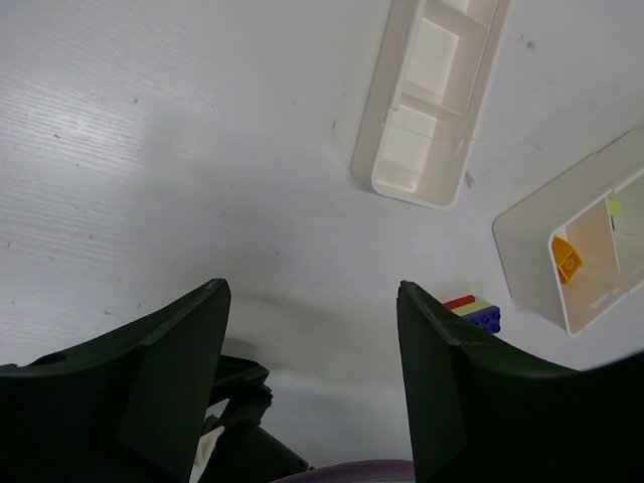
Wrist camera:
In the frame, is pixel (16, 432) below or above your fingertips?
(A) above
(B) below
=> B
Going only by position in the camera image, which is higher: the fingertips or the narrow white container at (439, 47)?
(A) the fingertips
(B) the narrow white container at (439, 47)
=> B
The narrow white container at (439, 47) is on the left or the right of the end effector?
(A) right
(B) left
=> A
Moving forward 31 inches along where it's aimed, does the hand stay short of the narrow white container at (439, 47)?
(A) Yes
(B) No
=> B
